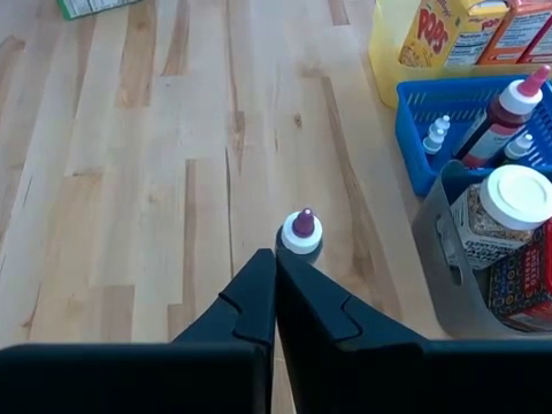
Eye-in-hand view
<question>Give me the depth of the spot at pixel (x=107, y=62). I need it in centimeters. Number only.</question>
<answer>46.3</answer>
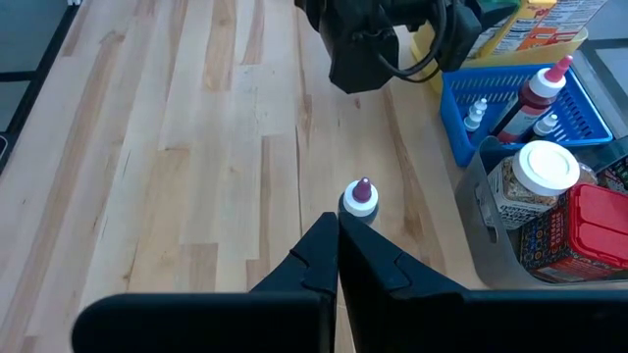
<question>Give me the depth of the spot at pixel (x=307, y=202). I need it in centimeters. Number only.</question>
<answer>36.1</answer>
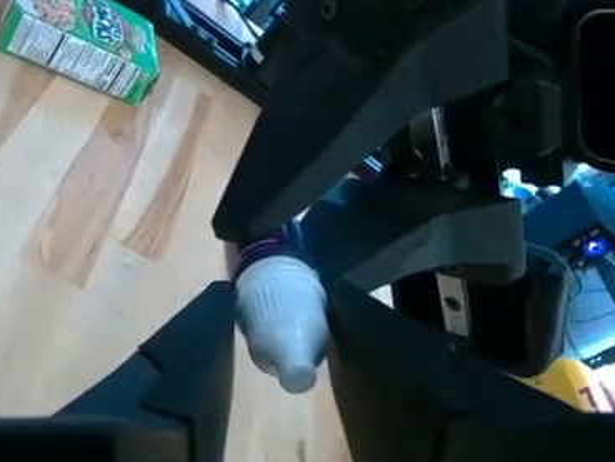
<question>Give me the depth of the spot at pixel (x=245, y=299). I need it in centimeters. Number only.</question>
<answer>9.8</answer>
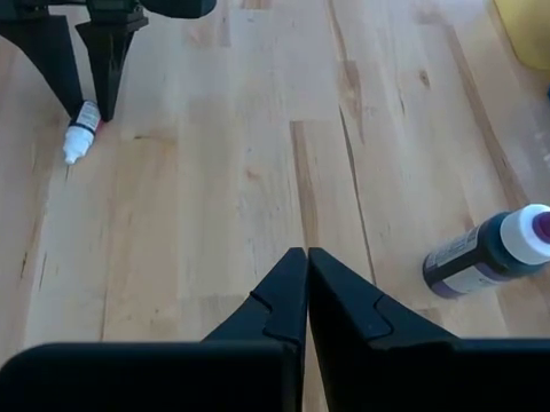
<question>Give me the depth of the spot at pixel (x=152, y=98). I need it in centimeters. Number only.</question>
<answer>30.0</answer>
